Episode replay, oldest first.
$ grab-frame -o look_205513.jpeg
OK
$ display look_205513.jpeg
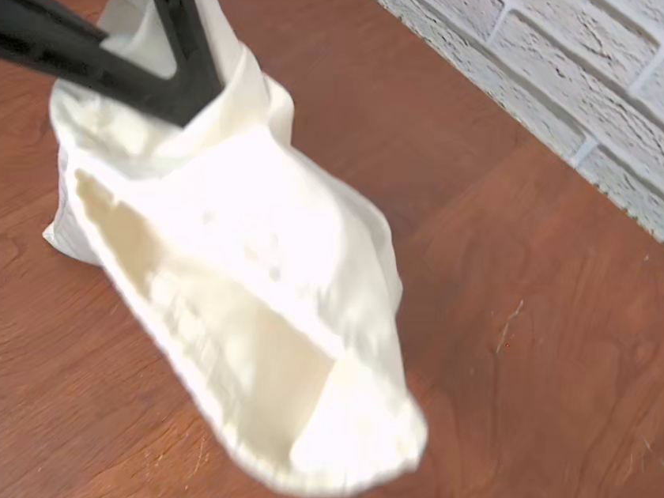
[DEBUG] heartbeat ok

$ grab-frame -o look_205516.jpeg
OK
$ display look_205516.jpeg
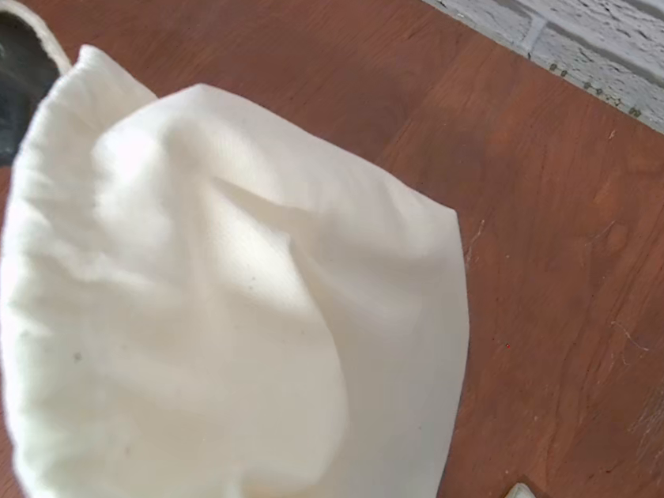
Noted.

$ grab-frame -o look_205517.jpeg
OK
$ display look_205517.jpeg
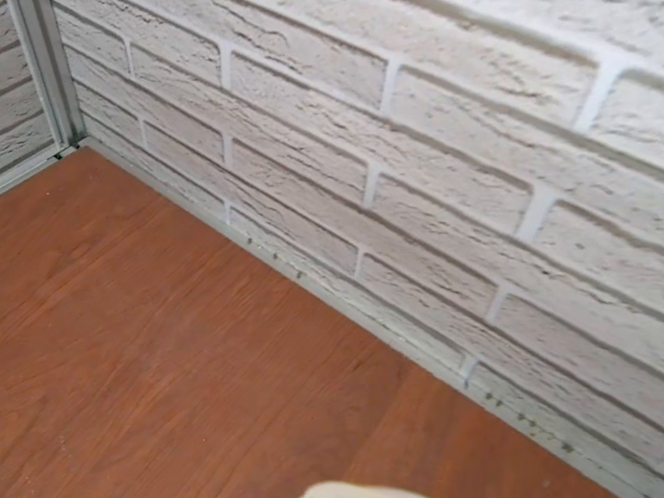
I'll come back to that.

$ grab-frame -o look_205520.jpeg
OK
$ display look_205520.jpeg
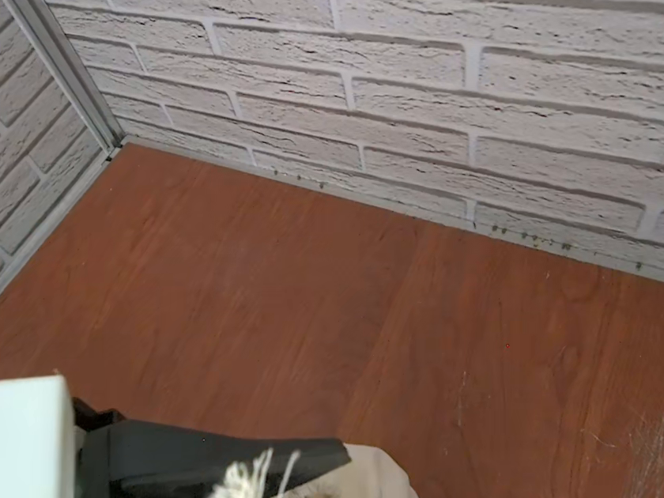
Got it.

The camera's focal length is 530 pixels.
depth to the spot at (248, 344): 60 cm
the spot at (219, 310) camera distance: 63 cm
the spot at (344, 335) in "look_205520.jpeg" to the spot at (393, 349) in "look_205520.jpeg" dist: 6 cm
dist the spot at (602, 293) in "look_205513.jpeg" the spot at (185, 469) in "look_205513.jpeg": 35 cm
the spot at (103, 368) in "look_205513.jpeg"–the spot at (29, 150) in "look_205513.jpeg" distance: 18 cm
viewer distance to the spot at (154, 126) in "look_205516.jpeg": 10 cm
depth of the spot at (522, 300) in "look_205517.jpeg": 45 cm
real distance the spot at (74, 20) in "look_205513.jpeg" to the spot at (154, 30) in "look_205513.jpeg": 2 cm
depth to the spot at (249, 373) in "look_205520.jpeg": 57 cm
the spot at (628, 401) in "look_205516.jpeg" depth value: 36 cm
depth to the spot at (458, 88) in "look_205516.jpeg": 47 cm
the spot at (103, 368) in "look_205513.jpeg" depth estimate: 32 cm
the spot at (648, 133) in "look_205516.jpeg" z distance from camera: 45 cm
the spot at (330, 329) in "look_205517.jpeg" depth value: 55 cm
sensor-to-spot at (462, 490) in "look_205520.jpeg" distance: 47 cm
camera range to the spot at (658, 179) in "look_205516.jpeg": 43 cm
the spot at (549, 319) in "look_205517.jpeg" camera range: 45 cm
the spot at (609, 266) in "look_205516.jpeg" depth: 40 cm
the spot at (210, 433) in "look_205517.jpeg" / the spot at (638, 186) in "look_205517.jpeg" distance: 38 cm
